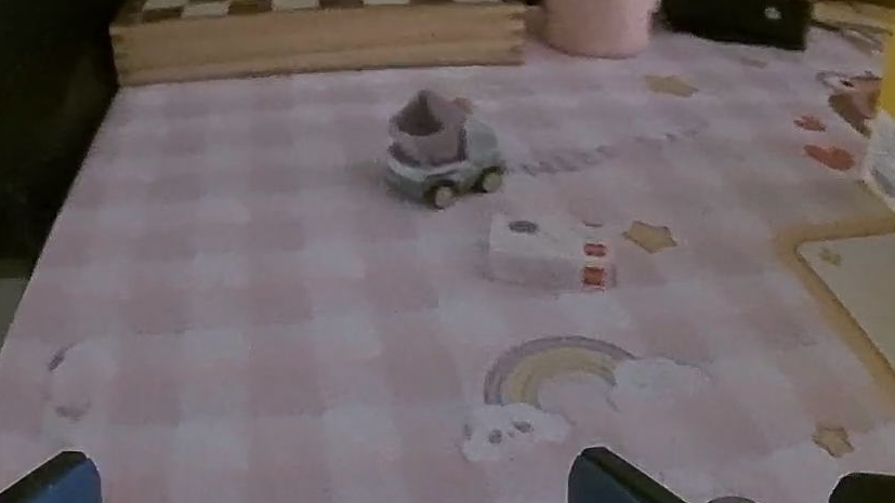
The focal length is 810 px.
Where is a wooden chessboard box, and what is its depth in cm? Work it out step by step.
Pixel: (343, 14)
Opposite edges: (111, 29), (523, 5)
Size in the image = √((523 − 111)² + (29 − 5)²) = 413 px
Real size ≈ 28.0 cm
Depth = focal length × real size / size in the image = 810 × 28.0 / 413 = 54.9 cm
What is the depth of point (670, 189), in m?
0.403
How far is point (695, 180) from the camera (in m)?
0.410
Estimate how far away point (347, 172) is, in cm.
42.9
